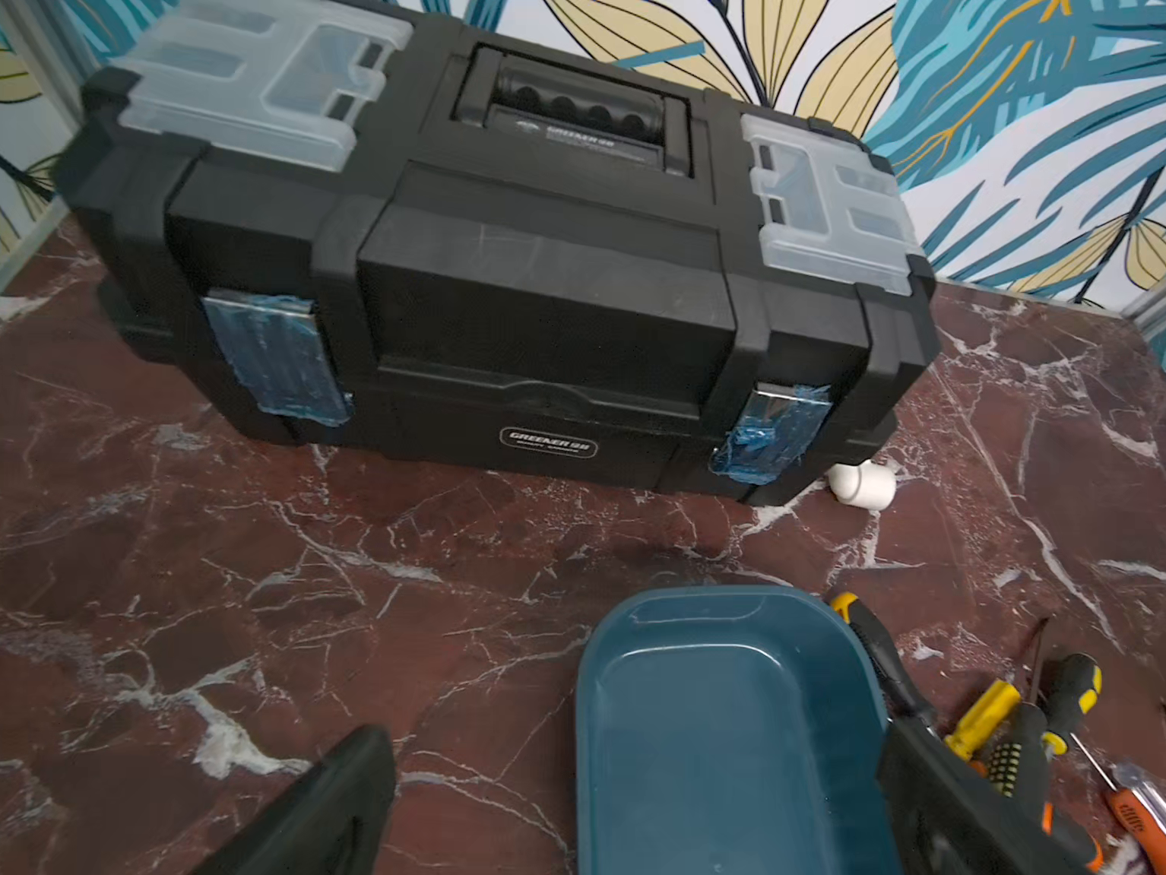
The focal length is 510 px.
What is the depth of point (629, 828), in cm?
26.9
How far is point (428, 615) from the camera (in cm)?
30.4
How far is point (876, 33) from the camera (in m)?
0.44
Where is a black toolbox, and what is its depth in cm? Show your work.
Position in the image: (441, 252)
Opposite edges: (58, 186), (928, 303)
Apparent span = √((928 - 58)² + (303 - 186)²) = 878 px
Real span ≈ 37.6 cm
Distance from the camera = focal length × real span / apparent span = 510 × 37.6 / 878 = 21.8 cm
